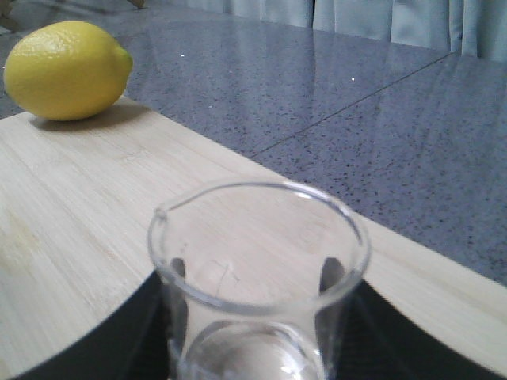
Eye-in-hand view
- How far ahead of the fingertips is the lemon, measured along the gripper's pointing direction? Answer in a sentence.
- Looking down the gripper's axis, the fingertips are behind the lemon by 0.162 m.
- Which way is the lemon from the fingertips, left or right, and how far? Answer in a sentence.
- To be in line with the lemon, the fingertips should slide 0.119 m to the left.
